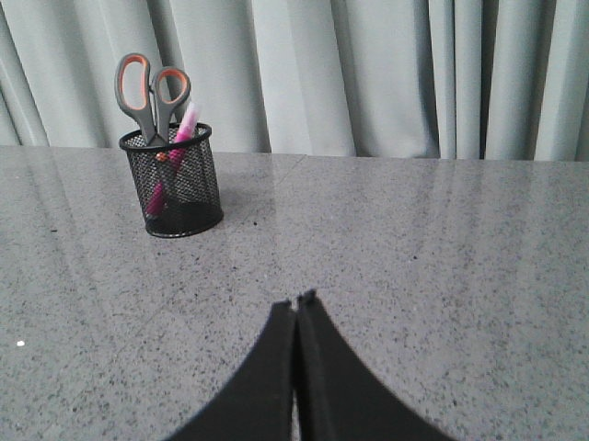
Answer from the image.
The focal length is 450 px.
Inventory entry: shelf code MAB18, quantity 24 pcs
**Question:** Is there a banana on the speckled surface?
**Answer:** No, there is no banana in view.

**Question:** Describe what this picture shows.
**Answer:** A black mesh cup holding scissors and a pink pen-like item stands on a speckled grey surface in front of a pale, curtain-like backdrop, with a dark pointed gripper part at the bottom edge.

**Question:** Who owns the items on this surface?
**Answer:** I can't tell who owns them from the photo.

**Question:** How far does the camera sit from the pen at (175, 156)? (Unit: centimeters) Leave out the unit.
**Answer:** 42.3

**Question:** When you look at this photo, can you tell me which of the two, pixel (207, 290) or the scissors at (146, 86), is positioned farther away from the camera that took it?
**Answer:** scissors at (146, 86)

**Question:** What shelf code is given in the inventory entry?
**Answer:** MAB18

